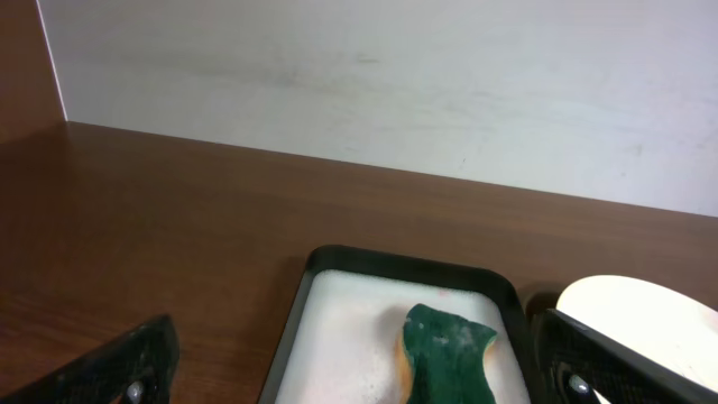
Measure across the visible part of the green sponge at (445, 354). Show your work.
Real size ≈ 6.3 cm
Edge pixels: (396, 354), (484, 354)
Size in the image = 484 - 396 = 88 px
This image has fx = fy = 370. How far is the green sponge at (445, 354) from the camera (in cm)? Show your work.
Depth = focal length × real size / size in the image = 370 × 6.3 / 88 = 26.5 cm
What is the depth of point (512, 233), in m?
0.46
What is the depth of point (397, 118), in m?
0.56
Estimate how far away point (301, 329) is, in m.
0.29
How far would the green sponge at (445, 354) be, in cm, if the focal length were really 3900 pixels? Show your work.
Depth = focal length × real size / size in the image = 3900 × 6.3 / 88 = 279.2 cm
